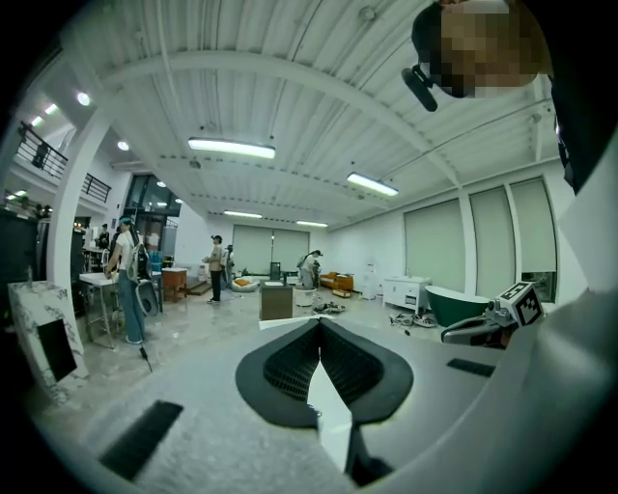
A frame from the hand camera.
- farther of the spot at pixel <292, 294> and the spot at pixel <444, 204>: The spot at pixel <444, 204>
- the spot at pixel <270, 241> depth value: 596 cm
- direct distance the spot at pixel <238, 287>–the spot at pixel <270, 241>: 231 cm
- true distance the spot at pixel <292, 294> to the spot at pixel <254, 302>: 199 cm
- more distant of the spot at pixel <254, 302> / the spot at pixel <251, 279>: The spot at pixel <251, 279>
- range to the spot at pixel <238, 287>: 435 cm
